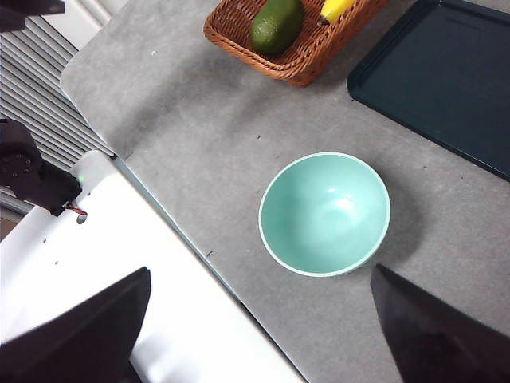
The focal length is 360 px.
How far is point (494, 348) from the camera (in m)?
0.072
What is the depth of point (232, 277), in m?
0.392
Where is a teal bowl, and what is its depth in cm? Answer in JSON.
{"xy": [324, 211], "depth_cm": 37.4}
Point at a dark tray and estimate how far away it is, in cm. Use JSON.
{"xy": [436, 75], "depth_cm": 39.0}
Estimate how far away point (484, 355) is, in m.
0.070
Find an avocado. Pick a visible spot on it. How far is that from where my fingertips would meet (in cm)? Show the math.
Where the fingertips would meet: pixel (264, 276), depth ≈ 12.3 cm
Avocado: pixel (276, 24), depth ≈ 45.6 cm
Ahead = object depth − fingertip depth = 45.6 − 12.3 = 33.3 cm
Right of the fingertips ≈ 1.9 cm
Down from the fingertips ≈ -23.9 cm
Total distance = √(ahead² + right² + down²) = √(33.3² + 1.9² + (-23.9)²) = 41.0 cm
